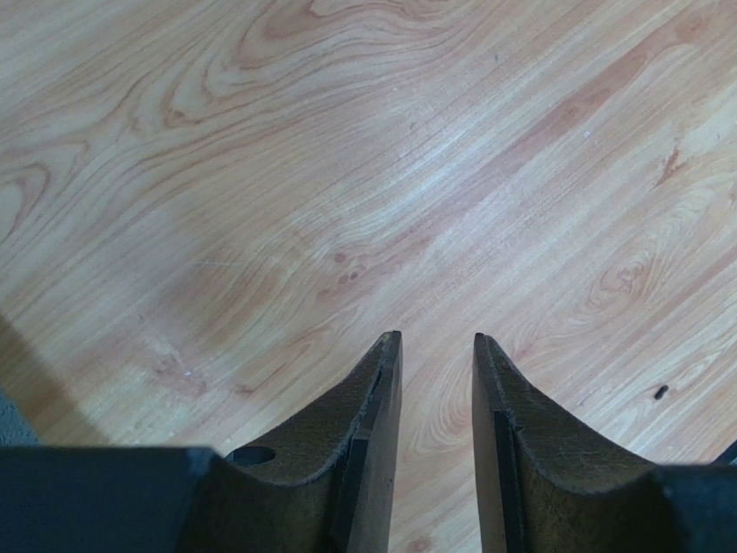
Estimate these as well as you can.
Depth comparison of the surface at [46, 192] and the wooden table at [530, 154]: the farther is the wooden table at [530, 154].
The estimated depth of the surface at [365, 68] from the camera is 26 cm.
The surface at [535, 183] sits 29 cm from the camera.
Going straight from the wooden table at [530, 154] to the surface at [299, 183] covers 12 cm.
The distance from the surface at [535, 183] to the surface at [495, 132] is 4 cm.
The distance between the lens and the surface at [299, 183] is 27 cm.
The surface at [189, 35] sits 24 cm from the camera.
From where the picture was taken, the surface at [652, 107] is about 30 cm away.
